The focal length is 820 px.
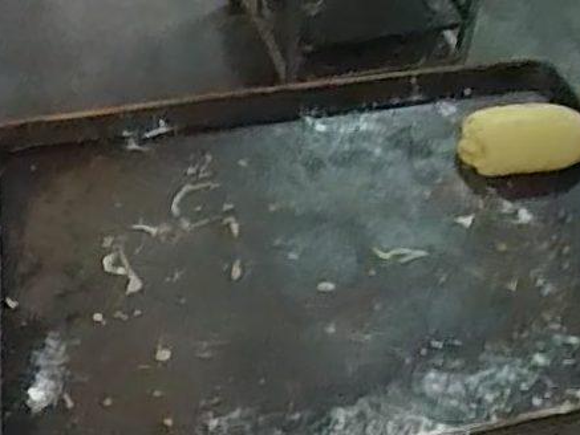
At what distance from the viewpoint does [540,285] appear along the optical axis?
70.1cm

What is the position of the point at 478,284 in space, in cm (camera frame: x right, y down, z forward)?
(16.2, 5.8, 70.5)

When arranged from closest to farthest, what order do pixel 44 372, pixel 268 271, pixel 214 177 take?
pixel 44 372 → pixel 268 271 → pixel 214 177

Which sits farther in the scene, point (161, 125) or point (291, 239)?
point (161, 125)

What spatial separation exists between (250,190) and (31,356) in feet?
0.824

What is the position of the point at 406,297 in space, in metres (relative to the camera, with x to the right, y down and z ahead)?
(0.099, 0.068, 0.694)

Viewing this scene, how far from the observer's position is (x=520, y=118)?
0.794 m

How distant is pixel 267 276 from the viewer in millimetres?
706

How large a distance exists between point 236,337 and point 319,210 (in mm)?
162

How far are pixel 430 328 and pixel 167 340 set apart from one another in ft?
0.702

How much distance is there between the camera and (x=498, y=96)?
870mm

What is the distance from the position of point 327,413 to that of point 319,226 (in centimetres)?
19.6

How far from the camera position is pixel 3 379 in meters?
0.631

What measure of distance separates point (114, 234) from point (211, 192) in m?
0.098

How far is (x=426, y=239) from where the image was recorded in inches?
29.21

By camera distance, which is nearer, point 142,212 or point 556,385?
point 556,385

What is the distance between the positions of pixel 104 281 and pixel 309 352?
187 millimetres

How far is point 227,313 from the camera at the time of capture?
0.677 meters

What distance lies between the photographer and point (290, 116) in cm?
85.5

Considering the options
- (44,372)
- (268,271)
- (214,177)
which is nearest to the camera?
(44,372)

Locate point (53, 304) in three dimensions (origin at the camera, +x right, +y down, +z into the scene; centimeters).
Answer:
(-19.5, 7.2, 66.8)

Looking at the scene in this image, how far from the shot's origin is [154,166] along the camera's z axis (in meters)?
0.799
